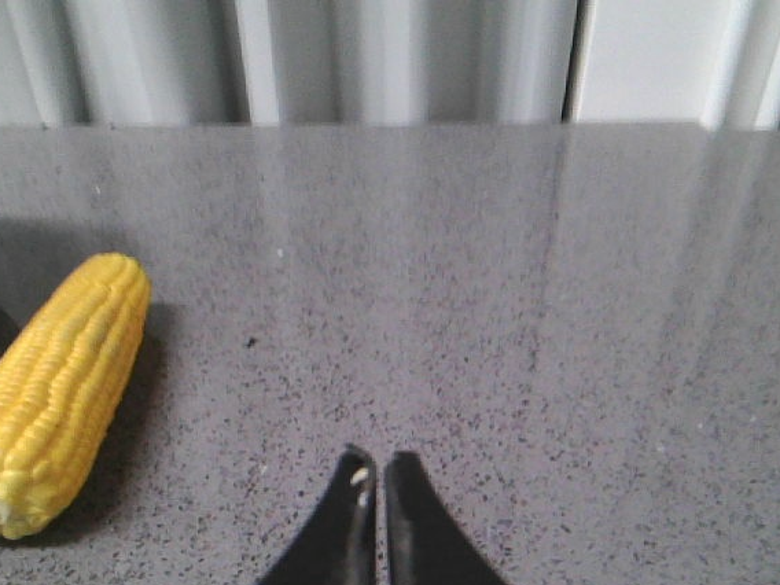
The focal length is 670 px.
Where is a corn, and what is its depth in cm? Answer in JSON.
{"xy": [14, 460], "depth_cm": 23.2}
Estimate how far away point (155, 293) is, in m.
0.40
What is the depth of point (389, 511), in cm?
9.3
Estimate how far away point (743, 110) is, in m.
0.64
